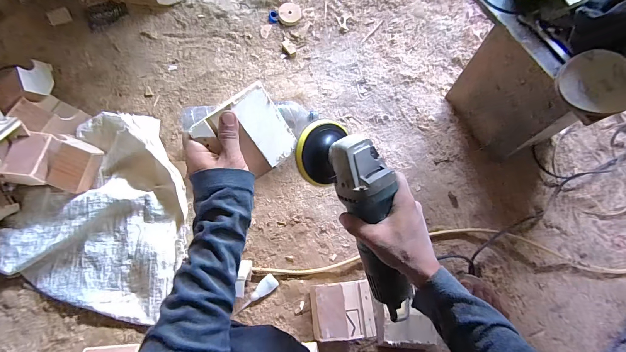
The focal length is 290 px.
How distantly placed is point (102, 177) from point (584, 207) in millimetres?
1138

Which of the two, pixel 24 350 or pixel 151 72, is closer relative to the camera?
pixel 24 350

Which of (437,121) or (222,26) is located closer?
(437,121)

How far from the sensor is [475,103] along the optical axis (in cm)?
69.9

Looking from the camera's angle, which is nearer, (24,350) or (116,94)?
(24,350)

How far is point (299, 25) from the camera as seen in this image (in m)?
0.879

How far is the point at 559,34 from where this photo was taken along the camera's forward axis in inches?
17.94

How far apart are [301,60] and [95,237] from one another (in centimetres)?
67.3

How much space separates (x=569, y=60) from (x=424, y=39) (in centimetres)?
47.6

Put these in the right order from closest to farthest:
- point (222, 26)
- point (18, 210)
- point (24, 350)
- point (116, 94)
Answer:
1. point (24, 350)
2. point (18, 210)
3. point (116, 94)
4. point (222, 26)

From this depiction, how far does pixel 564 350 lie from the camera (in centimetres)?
60.1

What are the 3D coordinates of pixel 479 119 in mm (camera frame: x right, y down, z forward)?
(407, -138, 708)

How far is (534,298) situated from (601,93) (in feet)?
1.497

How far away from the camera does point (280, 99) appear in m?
0.764

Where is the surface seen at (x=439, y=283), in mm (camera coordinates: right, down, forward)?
(140, 119, 320)

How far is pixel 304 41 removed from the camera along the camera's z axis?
0.872 metres

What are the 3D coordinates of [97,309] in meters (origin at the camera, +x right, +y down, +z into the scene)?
(-0.435, 0.270, 0.585)

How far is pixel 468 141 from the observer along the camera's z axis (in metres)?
0.749

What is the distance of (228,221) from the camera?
30.7 centimetres

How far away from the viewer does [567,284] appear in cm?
64.3

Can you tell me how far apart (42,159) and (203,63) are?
0.435 metres

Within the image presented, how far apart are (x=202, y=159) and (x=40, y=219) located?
0.566m

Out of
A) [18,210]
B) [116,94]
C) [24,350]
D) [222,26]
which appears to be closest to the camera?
[24,350]
